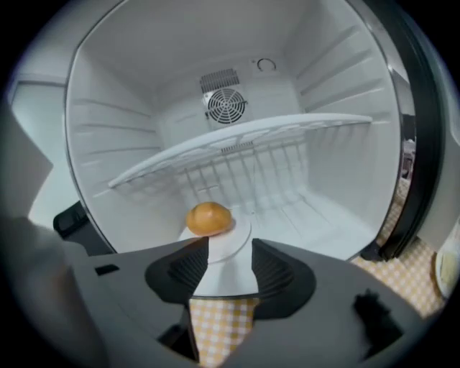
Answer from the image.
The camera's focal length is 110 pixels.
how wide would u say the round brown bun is 8.5 centimeters.
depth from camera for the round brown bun 17.9 centimeters.
